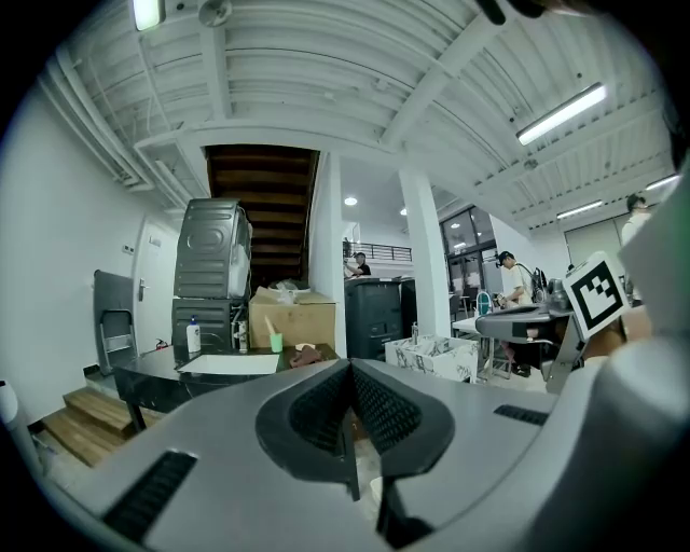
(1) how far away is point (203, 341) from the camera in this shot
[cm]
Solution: It's about 93.2 centimeters away.
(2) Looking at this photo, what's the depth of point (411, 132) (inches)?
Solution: 57.0 inches, roughly.
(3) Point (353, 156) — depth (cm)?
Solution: The camera is 158.3 centimeters from point (353, 156).
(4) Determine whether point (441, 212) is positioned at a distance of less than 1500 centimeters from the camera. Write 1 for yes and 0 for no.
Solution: 1
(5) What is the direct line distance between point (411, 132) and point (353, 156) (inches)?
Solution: They're about 30.1 inches apart.
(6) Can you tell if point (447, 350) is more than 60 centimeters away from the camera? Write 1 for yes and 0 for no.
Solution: 1
